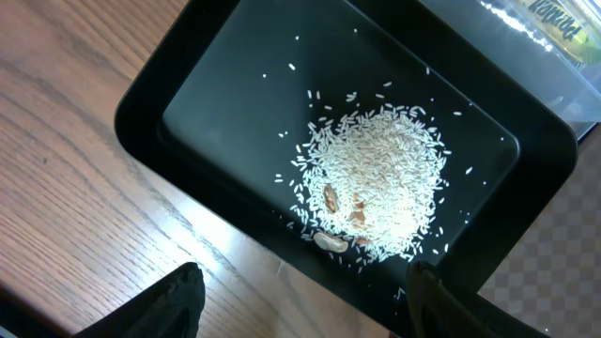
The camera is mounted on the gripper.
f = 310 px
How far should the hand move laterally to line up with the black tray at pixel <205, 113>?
Left 7.3 centimetres
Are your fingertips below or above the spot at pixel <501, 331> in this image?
Above
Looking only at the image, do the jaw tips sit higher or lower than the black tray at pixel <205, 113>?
Lower
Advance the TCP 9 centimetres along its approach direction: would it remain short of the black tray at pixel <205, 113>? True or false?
True
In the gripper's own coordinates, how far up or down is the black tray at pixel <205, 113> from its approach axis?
Up 1.0 centimetres
